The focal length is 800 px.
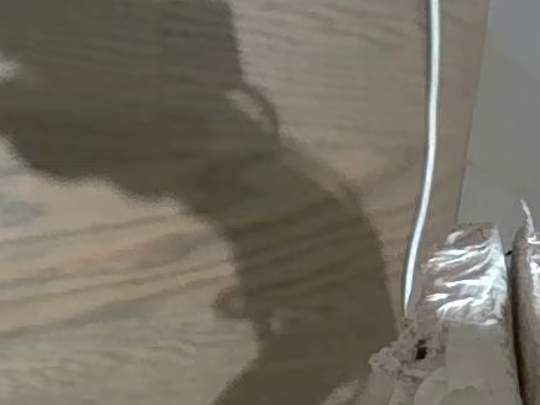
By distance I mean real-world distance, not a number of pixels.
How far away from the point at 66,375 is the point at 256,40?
0.971ft

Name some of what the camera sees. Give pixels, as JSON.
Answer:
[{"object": "white cable", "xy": [432, 74]}]

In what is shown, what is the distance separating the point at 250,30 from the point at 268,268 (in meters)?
0.20

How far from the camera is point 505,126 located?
2.218ft

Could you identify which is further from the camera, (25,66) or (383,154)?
(383,154)

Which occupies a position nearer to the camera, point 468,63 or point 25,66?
point 25,66

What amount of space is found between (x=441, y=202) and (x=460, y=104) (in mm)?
92

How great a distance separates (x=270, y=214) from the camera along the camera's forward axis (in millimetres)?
675

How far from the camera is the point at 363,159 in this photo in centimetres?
69.0

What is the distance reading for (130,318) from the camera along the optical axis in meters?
0.66

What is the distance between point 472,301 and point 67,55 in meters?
0.51

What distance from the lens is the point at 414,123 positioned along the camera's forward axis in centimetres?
69.9

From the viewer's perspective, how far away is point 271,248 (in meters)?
0.69

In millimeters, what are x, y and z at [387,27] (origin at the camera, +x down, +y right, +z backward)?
(-140, 97, -658)

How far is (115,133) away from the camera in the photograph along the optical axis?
60.5 centimetres

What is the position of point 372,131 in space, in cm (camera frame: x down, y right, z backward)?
(-5.9, 8.8, -68.5)

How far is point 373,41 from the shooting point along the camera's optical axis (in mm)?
657
